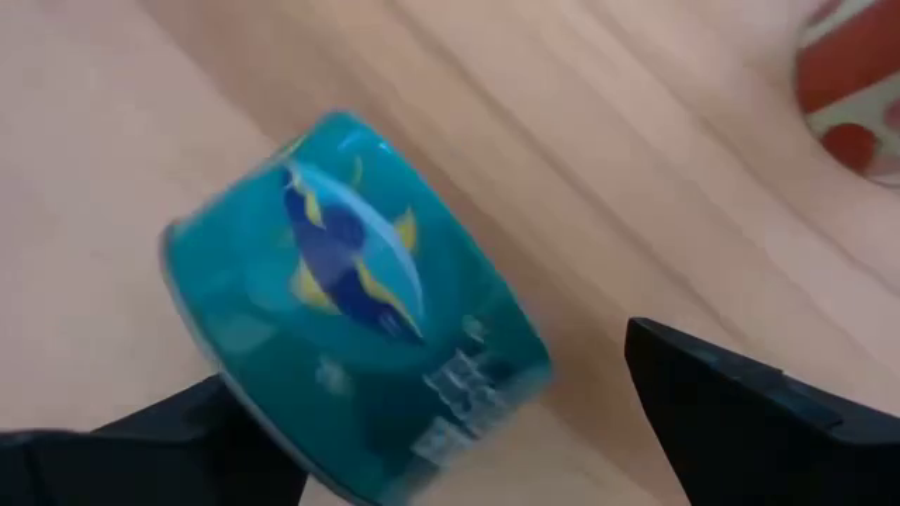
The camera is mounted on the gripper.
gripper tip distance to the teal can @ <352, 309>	5.4 cm
